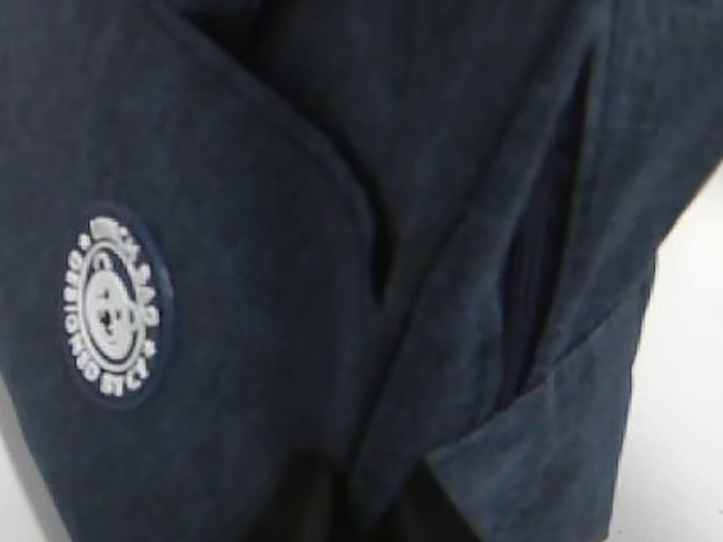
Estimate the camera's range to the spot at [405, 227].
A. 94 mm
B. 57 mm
A. 94 mm
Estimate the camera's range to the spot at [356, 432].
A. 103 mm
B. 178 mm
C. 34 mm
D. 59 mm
A. 103 mm
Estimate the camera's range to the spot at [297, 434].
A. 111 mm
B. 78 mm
A. 111 mm
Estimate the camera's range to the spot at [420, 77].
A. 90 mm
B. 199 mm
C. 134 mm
A. 90 mm
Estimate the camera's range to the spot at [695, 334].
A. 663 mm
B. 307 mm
B. 307 mm
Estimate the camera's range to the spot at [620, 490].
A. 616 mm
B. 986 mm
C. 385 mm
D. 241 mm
D. 241 mm
